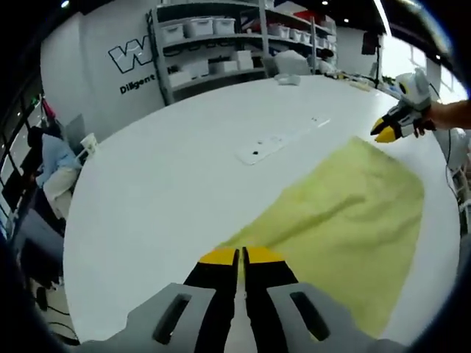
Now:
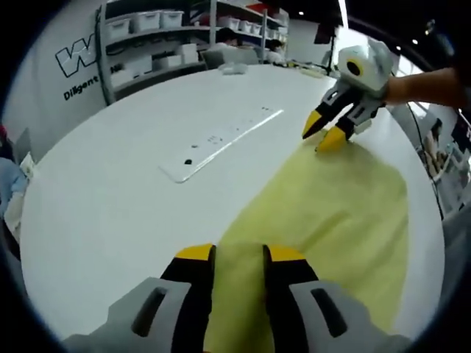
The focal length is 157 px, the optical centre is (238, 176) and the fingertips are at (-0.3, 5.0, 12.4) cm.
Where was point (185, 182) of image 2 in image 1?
[254, 165]
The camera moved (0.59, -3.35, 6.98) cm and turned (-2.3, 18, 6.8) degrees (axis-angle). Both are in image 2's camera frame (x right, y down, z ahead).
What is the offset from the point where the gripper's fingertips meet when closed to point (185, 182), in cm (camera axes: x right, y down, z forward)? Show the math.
In image 1: (254, 165)
Lens distortion: small
With the camera's turn undone = (254, 165) rotated by (2.3, -18, -6.8) degrees = (202, 159)
Parallax in y = 159 - 182 = -23 px
Pixels from centre = 159 - 176 = -17 px
Depth = (focal length * move down - pixels from centre * move ahead) / parallax = (157 * (-3.35) - (-17) * 6.98) / (-23) = (-525.95 - (-118.66)) / (-23) = -407.29 / (-23) = 17.7 cm
Right of the camera ~ -6.2 cm
Down from the camera ~ 0.7 cm
Offset = (right, down, depth) - fingertips = (-6.2, 0.7, 17.7) - (-0.3, 5.0, 12.4) = (-5.9, -4.3, 5.3) cm
Between the fingers? no
